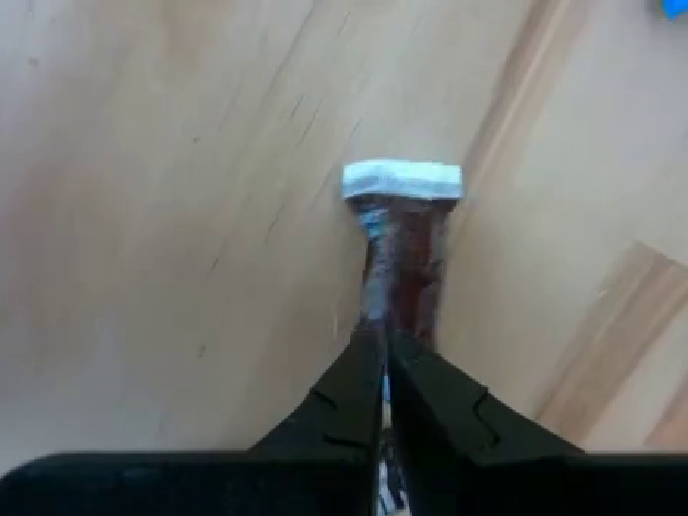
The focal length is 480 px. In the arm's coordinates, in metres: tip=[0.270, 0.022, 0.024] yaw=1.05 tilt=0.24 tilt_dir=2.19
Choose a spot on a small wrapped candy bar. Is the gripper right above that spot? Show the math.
Small wrapped candy bar: at (405, 235)
Spot straight below the gripper: (368, 324)
Gap right in the picture ≈ 0.009 m
Gap up in the picture ≈ 0.025 m
Picture right, in the arm's axes = (cos(yaw), sin(yaw)) = (cos(1.05), sin(1.05)) = (0.498, 0.867)
Picture up, in the arm's axes = (-sin(yaw), cos(yaw)) = (-0.867, 0.498)
Move = gap right * picture right + gap up * picture up = 0.009 * (0.498, 0.867) + 0.025 * (-0.867, 0.498) = (-0.017, 0.020) m
Target = tip + move = (0.270, 0.022) + (-0.017, 0.020) = (0.253, 0.042) m
Length of the move = sqrt((-0.017)^2 + 0.020^2) = 0.026 m
Lined up (within 0.02 m)? 0.026 >= 0.02, so no
